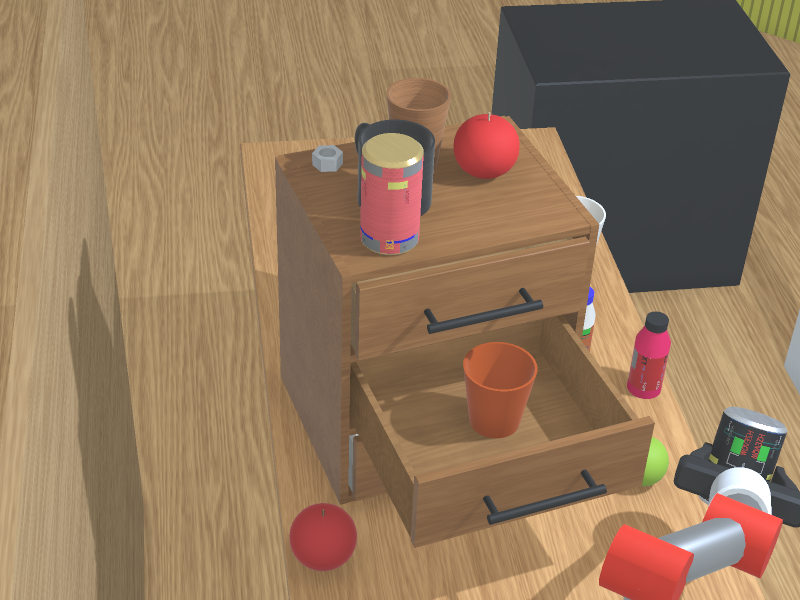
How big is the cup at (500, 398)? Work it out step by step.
Physical span ≈ 11.2 cm
Endpoints: (500, 342), (500, 437)
Span in pixels = 437 − 342 = 95 px
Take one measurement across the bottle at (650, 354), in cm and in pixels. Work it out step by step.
Physical span ≈ 4.6 cm
Endpoints: (633, 351), (667, 358)
Span in pixels = √((667 − 633)² + (358 − 351)²) = 35 px
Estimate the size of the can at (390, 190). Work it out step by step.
Physical span ≈ 13.3 cm
Endpoints: (388, 254), (393, 133)
Span in pixels = √((393 − 388)² + (254 − 133)²) = 121 px
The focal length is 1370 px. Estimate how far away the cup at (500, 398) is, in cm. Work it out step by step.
Distance from the camera = focal length × physical span ÷ span in pixels = 1370 × 11.2 ÷ 95 = 161.5 cm
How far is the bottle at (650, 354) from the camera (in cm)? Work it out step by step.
Distance from the camera = focal length × physical span ÷ span in pixels = 1370 × 4.6 ÷ 35 = 180.1 cm
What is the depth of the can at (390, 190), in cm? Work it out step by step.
Distance from the camera = focal length × physical span ÷ span in pixels = 1370 × 13.3 ÷ 121 = 150.6 cm
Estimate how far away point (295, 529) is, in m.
1.595
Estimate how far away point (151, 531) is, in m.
2.818
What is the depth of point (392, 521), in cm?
168.8
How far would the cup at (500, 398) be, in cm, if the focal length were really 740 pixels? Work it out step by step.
Distance from the camera = focal length × physical span ÷ span in pixels = 740 × 11.2 ÷ 95 = 87.2 cm
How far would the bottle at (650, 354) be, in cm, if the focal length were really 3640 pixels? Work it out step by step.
Distance from the camera = focal length × physical span ÷ span in pixels = 3640 × 4.6 ÷ 35 = 478.4 cm
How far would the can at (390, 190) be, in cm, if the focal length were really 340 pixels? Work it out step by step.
Distance from the camera = focal length × physical span ÷ span in pixels = 340 × 13.3 ÷ 121 = 37.4 cm
